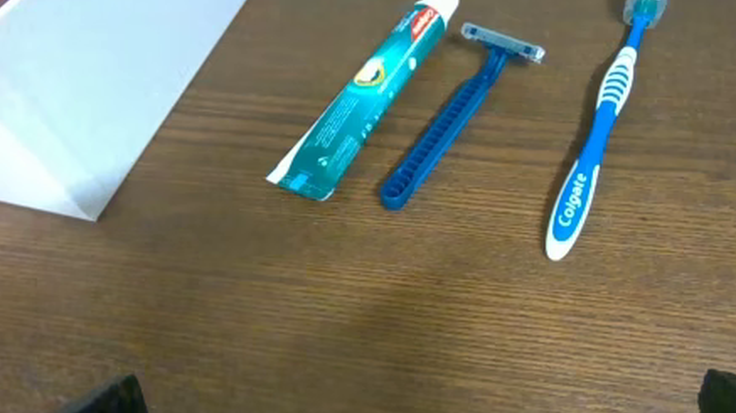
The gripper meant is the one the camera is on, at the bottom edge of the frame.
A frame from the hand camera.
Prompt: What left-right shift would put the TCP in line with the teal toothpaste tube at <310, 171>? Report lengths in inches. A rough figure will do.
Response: left: 2

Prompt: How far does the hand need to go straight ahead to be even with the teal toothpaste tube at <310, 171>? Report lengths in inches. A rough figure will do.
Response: 6

